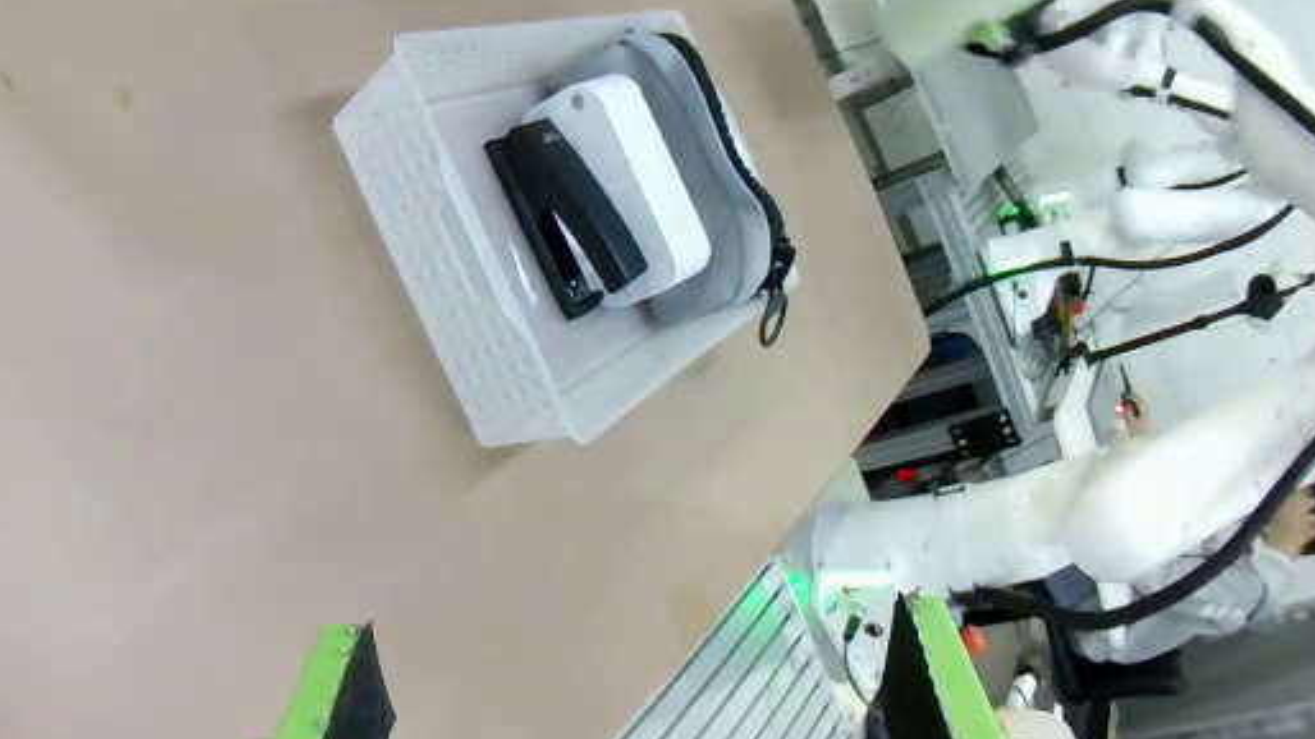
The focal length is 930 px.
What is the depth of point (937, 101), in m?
1.681
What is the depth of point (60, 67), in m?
0.362
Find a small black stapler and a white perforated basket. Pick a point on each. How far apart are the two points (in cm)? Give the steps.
Small black stapler: pixel (553, 195), depth ≈ 53.6 cm
White perforated basket: pixel (530, 374), depth ≈ 43.8 cm
Gap across the image ≈ 10.2 cm
Depth gap = 53.6 - 43.8 = 9.8 cm
Straight-line distance = sqrt(gap across the image^2 + depth gap^2) = sqrt(10.2^2 + 9.8^2) = 14.1 cm
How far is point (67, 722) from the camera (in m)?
0.300
